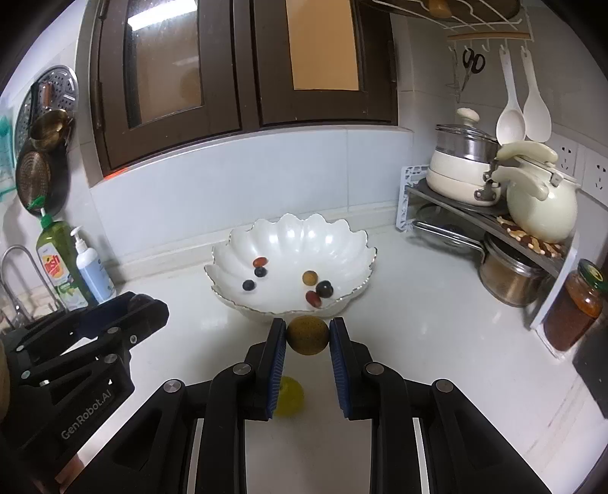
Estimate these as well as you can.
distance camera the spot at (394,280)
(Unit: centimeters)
41.0 cm

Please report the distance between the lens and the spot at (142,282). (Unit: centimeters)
44.9 cm

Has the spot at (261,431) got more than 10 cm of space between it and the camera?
yes

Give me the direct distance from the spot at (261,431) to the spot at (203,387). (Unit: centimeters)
20.3 cm

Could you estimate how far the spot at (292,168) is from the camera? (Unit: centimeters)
46.1 cm

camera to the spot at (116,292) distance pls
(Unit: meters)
0.414 m

